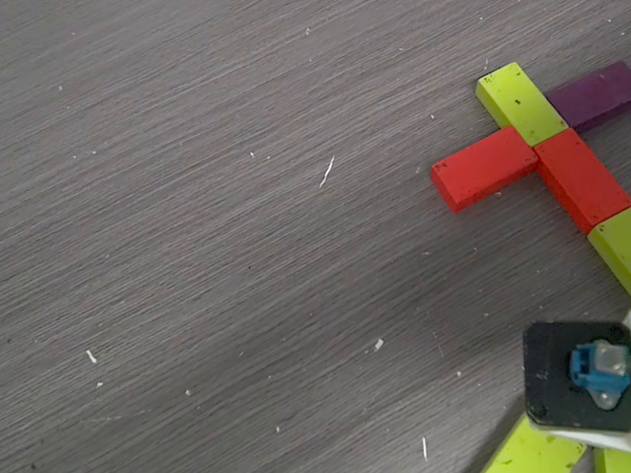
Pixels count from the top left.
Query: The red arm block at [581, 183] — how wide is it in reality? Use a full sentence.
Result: The width across the red arm block at [581, 183] works out to 3.3 cm.
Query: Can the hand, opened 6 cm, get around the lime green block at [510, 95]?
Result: Yes.
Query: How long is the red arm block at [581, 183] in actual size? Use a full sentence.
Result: From one end to the other, the red arm block at [581, 183] is roughly 5.7 cm.
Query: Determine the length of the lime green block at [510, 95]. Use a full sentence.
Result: End to end, the lime green block at [510, 95] spans about 5.7 cm.
